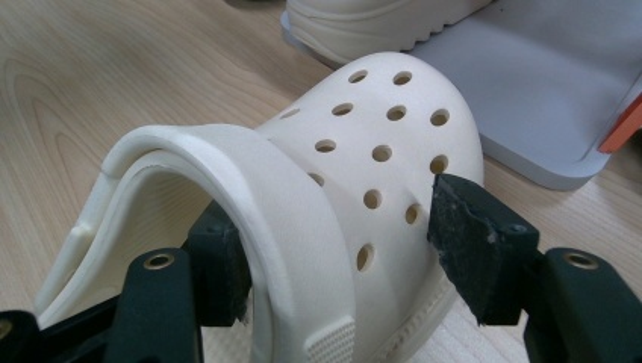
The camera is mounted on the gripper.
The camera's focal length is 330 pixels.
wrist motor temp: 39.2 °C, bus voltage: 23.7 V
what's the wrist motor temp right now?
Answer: The wrist motor is at 39.2 °C.
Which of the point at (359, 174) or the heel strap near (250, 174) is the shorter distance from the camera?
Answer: the heel strap near (250, 174)
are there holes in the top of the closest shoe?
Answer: Yes, its top has a pattern of round holes.
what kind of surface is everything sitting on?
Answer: It's a light surface with a wood grain pattern.
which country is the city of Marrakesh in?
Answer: Morocco
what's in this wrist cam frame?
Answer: A gripper has its black jaws around a white clog with holes in the top, with another pale shoe and a grey rack or tray behind it.
